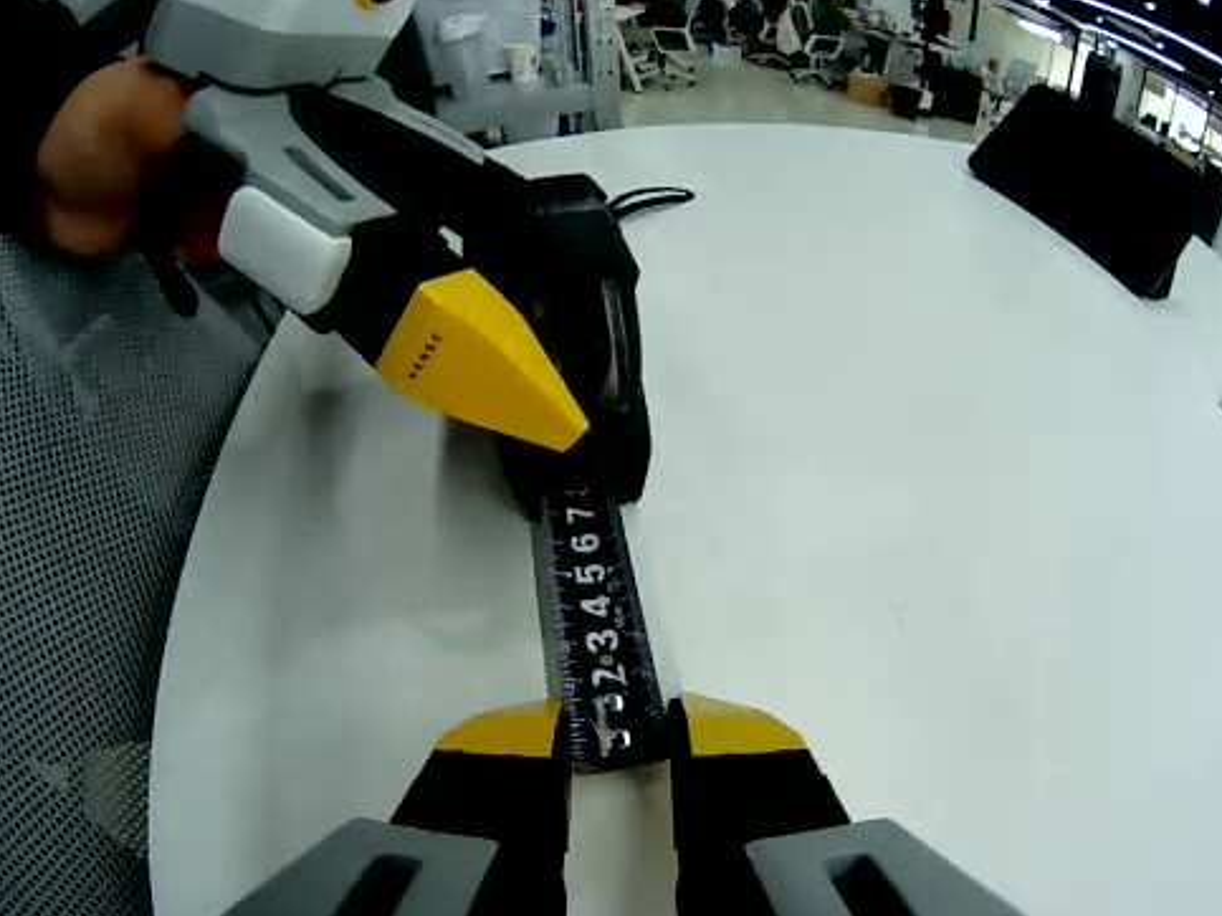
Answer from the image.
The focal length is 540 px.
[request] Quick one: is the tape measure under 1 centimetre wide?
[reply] no
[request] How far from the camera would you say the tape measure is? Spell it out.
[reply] twelve centimetres
